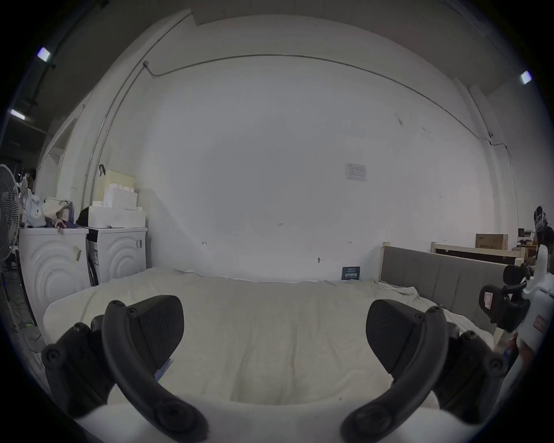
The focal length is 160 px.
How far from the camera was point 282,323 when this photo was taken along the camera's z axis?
634 millimetres

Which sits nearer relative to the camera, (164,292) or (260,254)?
(164,292)

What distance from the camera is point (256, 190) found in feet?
4.34

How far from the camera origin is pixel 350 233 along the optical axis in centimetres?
132.0

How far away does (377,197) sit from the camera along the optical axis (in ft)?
4.37

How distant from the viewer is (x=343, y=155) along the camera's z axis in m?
1.34

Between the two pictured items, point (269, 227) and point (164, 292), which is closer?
point (164, 292)

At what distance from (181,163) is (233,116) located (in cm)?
68.1

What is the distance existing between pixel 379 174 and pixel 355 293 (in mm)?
1113

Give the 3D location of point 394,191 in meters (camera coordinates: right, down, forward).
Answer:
(1.165, -0.300, 1.336)

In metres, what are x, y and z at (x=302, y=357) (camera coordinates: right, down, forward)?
(0.084, 0.449, 0.418)

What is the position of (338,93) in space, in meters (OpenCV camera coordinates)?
(0.676, -1.424, 1.355)

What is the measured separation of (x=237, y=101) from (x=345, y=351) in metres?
2.02

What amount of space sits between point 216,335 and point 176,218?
1.17 metres

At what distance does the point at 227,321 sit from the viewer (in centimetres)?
60.6

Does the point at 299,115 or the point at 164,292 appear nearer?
the point at 164,292

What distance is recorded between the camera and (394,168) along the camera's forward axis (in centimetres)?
134.3

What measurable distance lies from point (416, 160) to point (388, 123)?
1.740ft

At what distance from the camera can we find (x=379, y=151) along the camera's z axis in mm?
1346

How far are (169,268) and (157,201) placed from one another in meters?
0.68

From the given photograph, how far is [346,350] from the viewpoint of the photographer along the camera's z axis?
431mm
